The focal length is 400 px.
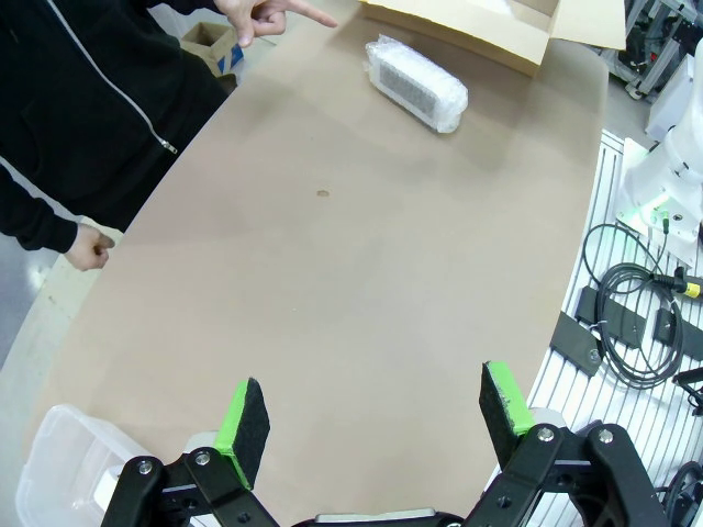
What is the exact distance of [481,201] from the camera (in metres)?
0.525

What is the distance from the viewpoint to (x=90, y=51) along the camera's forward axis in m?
0.399

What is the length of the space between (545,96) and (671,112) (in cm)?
157.6

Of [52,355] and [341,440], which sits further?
[52,355]

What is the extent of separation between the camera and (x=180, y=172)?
55.7 centimetres

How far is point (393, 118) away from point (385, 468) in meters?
0.486

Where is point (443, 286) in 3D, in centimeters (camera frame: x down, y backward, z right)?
(2.3, -48.8, 11.6)

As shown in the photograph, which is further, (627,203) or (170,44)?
(627,203)

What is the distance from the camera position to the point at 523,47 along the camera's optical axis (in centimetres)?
47.0

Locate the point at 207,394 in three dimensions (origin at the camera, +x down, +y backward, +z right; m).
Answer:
(0.156, -0.451, -0.176)

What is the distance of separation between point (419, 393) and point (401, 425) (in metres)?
0.043

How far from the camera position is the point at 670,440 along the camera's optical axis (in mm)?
518

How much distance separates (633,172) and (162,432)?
94.7 centimetres

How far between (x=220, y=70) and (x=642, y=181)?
1.857 metres

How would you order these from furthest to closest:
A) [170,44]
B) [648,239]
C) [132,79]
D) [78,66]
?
[648,239] > [170,44] > [132,79] > [78,66]

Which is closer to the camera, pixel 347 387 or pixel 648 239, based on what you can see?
pixel 347 387

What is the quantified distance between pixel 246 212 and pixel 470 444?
0.415 meters

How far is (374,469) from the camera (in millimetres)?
419

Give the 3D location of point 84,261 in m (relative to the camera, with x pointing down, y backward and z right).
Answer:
(-0.011, -0.638, -0.505)

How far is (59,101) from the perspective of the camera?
16.18 inches

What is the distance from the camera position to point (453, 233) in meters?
0.510

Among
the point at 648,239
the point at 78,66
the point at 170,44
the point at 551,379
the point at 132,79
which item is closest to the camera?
the point at 78,66

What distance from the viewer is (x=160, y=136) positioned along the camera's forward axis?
1.926 feet
